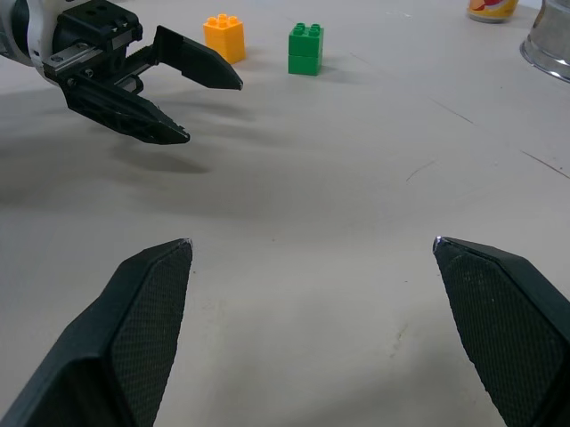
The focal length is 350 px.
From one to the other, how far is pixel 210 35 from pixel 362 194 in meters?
0.23

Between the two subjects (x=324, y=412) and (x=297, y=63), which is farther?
(x=297, y=63)

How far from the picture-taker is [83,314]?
0.06 metres

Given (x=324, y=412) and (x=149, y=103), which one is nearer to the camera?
(x=324, y=412)

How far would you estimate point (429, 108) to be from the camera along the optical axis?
0.29 meters

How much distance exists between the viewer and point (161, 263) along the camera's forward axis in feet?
0.25

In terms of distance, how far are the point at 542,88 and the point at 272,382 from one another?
36.4 cm

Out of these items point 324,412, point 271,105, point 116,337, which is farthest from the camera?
point 271,105

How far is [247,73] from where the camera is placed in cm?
34.1

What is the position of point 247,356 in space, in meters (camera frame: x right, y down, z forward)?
(-0.013, 0.055, 0.135)

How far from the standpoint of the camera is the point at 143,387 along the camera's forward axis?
67mm

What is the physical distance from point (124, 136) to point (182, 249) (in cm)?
20.0

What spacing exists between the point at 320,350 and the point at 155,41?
24.5cm

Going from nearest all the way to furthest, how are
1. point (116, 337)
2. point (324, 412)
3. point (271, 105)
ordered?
1. point (116, 337)
2. point (324, 412)
3. point (271, 105)

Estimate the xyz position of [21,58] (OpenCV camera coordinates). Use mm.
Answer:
(-169, -102, 227)

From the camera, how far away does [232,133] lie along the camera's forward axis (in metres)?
0.26

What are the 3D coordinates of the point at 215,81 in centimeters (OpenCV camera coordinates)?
(-5.0, -10.4, 27.4)

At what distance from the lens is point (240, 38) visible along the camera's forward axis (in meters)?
0.34

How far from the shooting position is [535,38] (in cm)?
36.7

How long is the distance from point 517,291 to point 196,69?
0.26m

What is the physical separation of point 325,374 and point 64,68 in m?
0.21

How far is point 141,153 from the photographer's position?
241mm

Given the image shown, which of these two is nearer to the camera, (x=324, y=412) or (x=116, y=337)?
(x=116, y=337)
